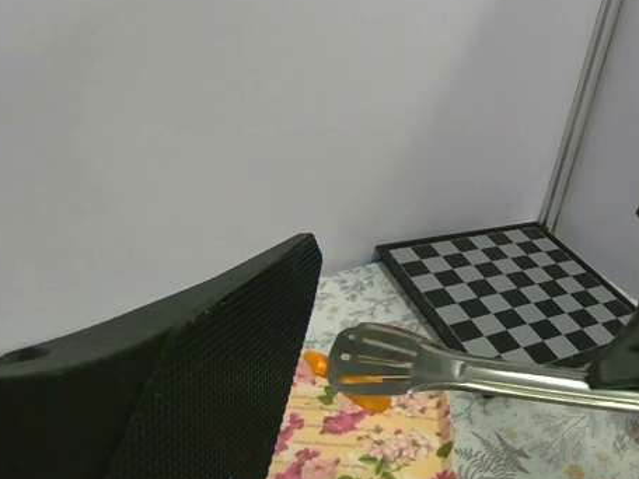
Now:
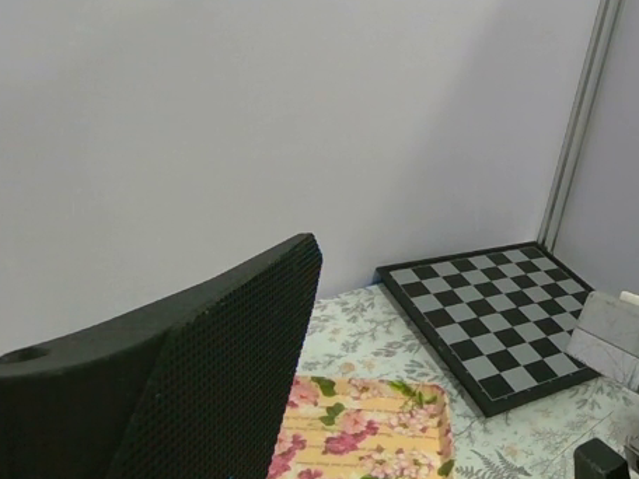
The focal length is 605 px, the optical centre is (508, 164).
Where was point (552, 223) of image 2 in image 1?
[554, 204]
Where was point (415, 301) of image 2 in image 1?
[415, 281]
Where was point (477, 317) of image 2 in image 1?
[477, 297]
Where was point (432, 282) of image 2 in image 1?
[432, 261]
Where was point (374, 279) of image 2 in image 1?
[374, 257]
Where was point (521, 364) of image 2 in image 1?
[522, 346]
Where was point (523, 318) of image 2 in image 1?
[524, 299]
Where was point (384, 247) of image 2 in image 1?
[384, 225]
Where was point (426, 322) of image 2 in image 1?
[426, 302]
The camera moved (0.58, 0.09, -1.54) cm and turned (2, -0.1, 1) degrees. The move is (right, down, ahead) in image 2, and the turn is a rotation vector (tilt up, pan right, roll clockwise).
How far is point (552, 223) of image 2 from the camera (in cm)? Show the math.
Same point in image 1: (554, 204)
Lens distortion: small
Corrected for the turn = (554, 204) rotated by (-2, 0.1, -1) degrees = (556, 224)
Disparity in x = 556 − 552 = 4 px, too small to triangulate
Depth by eye ≈ 116.6 cm
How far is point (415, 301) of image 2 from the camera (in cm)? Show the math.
Same point in image 1: (415, 281)
Lens distortion: small
Corrected for the turn = (415, 281) rotated by (-2, 0.1, -1) degrees = (418, 305)
Disparity in y = 305 − 301 = 4 px, too small to triangulate
Depth by eye ≈ 86.1 cm
